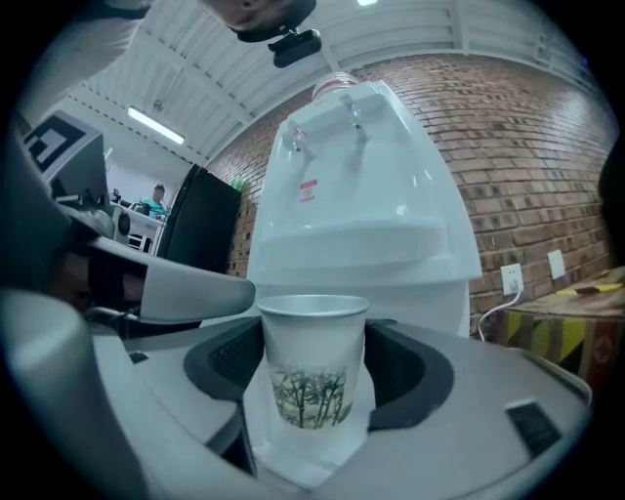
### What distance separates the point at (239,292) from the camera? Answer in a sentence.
Relative to the camera, the point at (239,292) sits at a depth of 9.5 centimeters.

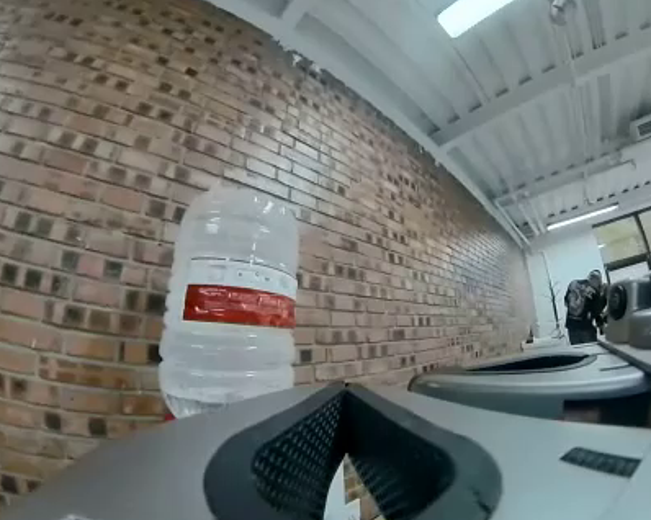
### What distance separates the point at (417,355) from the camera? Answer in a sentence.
Relative to the camera, the point at (417,355) sits at a depth of 108.7 centimeters.

